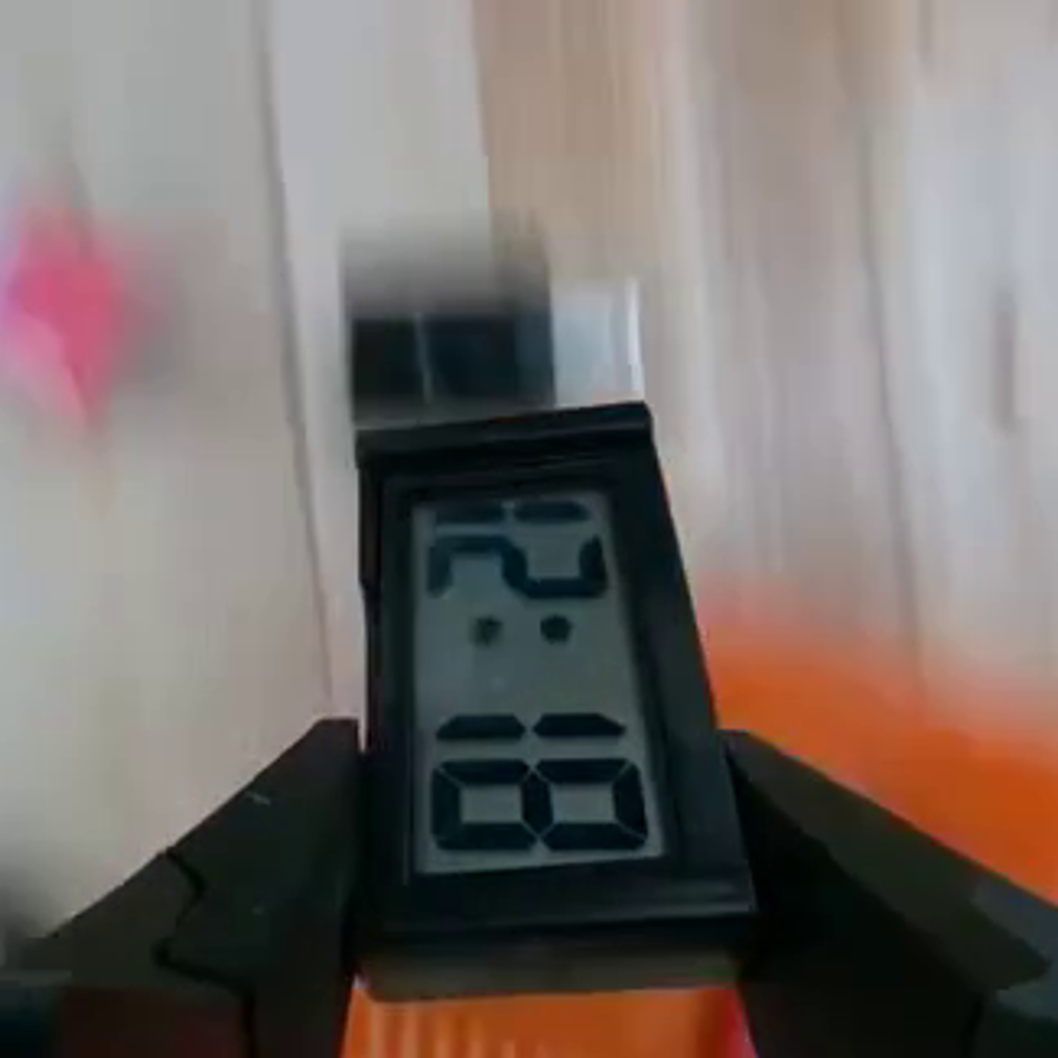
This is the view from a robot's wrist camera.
Q1. Grasp planning: width of the grey display, in inches?
A1. Around 1.2 inches, I'd say.

Q2. Quick one: depth of the grey display, in inches?
A2. It's about 3.8 inches away.

